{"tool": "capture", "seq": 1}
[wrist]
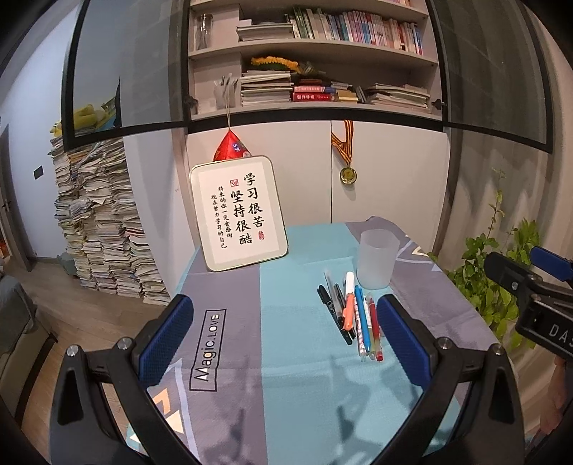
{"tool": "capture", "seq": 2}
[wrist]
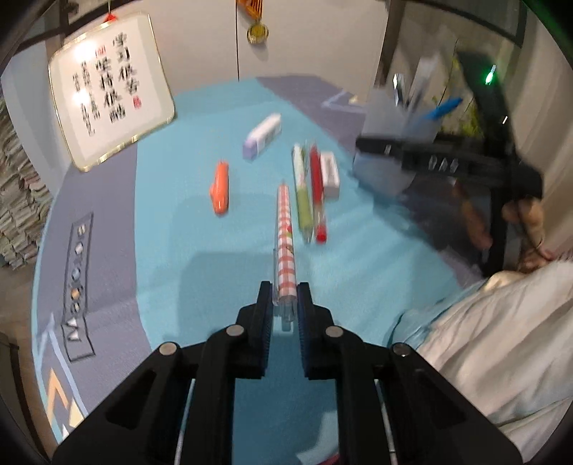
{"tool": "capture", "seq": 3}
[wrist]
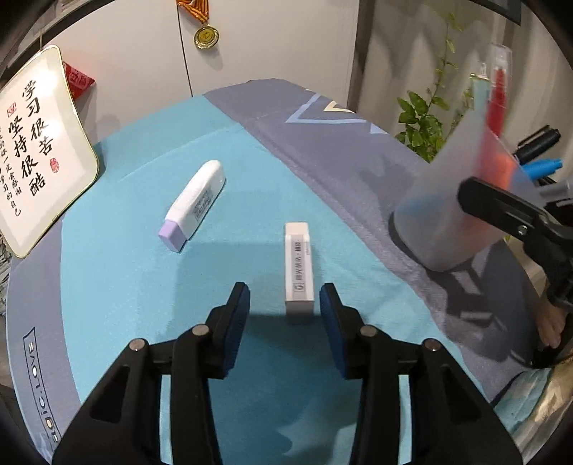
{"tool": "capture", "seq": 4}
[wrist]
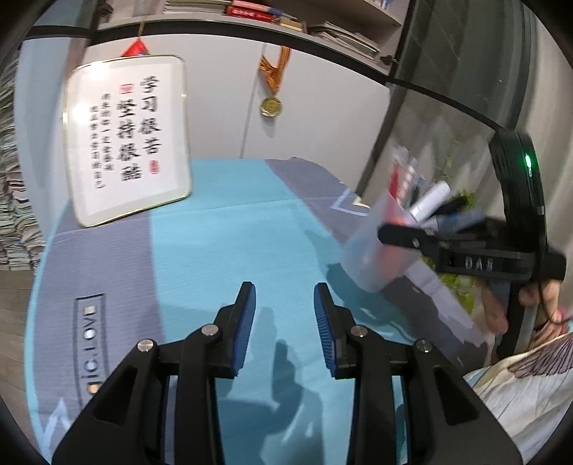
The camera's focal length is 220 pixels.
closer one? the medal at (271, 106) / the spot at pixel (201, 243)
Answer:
spot at pixel (201, 243)
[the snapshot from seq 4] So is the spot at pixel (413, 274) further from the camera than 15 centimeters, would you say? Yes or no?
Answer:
yes
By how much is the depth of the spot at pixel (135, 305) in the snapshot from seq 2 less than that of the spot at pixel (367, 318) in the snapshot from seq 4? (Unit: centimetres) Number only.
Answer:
9.2
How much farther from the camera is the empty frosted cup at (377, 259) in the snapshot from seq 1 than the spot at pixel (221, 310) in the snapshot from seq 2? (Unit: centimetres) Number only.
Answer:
22.1
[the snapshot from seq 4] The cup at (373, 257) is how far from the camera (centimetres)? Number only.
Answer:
20.4
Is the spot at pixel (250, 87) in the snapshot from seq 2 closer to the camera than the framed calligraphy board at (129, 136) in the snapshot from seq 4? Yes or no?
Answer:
no
